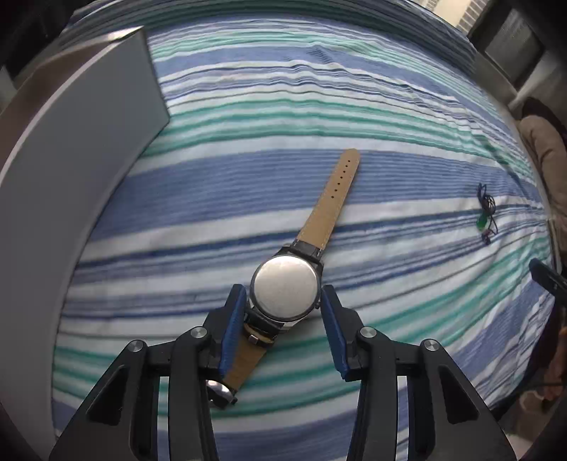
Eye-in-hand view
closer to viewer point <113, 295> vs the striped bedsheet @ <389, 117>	Point <113, 295>.
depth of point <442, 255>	16 centimetres.
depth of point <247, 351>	11 centimetres.
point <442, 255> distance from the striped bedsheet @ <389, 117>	16 centimetres.
